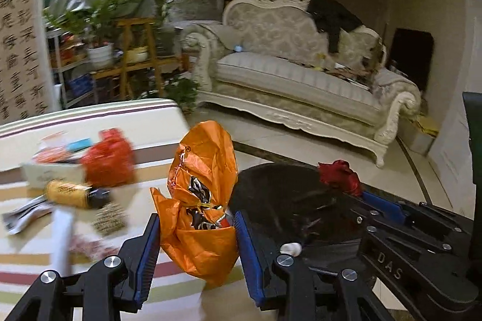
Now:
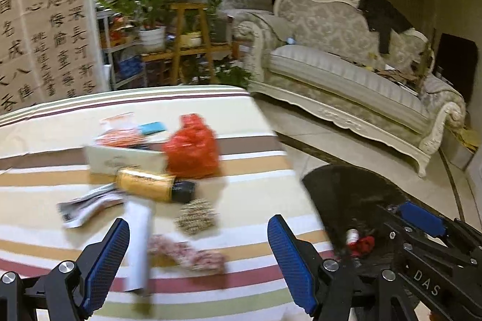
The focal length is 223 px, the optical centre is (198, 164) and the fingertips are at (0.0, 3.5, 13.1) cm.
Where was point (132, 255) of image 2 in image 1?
[54, 255]
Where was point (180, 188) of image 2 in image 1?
[94, 195]
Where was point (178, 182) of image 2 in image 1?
[94, 190]
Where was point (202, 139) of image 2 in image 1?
[114, 150]
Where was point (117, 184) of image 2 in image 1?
[47, 196]
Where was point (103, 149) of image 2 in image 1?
[36, 165]
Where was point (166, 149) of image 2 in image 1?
[83, 161]
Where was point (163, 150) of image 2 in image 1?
[81, 163]
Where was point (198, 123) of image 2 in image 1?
[115, 136]
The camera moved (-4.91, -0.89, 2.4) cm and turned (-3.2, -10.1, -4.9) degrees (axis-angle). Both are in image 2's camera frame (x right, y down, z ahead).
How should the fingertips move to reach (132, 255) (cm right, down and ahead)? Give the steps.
Same point in image 1: (54, 255)
Lens distortion: too large to triangulate
Depth by eye ≈ 14.7 cm
Right of the camera ≈ -4.8 cm
Down from the camera ≈ 6.6 cm
Offset = (right, down, depth) − fingertips = (-4.8, 6.6, 14.7) − (0.0, 3.5, 13.1) = (-4.8, 3.1, 1.6) cm
If I closed now, would that point be between the fingertips? no
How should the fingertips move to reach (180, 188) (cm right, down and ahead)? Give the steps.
Same point in image 1: (94, 195)
Lens distortion: too large to triangulate
Depth by eye ≈ 18.6 cm
Right of the camera = (x − centre x) × depth / focal length = (180 − 198) × 18.6 / 223 = -1.5 cm
Down from the camera = (y − centre y) × depth / focal length = (188 − 164) × 18.6 / 223 = 2.0 cm
Offset = (right, down, depth) − fingertips = (-1.5, 2.0, 18.6) − (0.0, 3.5, 13.1) = (-1.5, -1.5, 5.5) cm
If I closed now, would that point be between the fingertips? no
